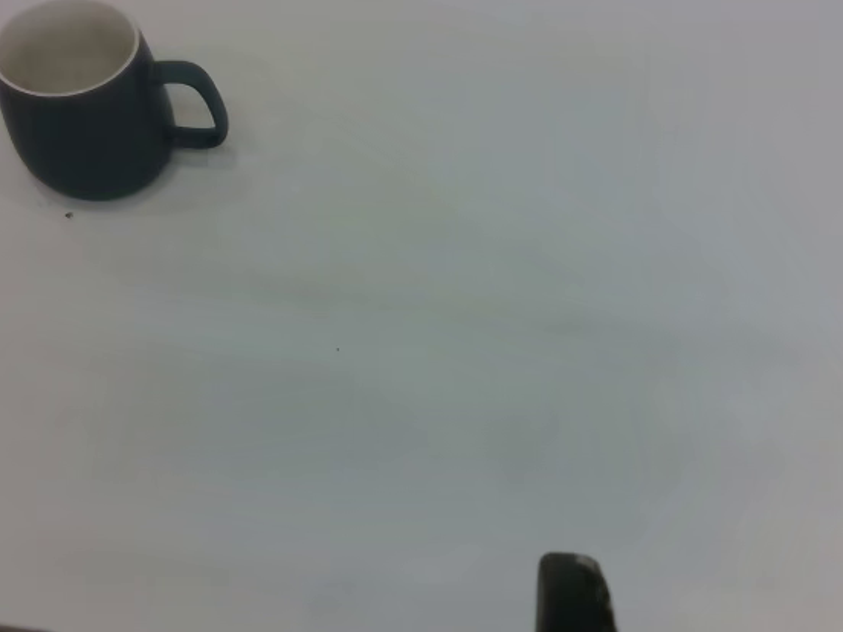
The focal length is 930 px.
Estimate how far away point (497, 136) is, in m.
0.611
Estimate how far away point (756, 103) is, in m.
0.630
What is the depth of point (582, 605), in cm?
10.9
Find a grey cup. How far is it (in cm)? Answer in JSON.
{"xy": [80, 104], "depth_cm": 50.1}
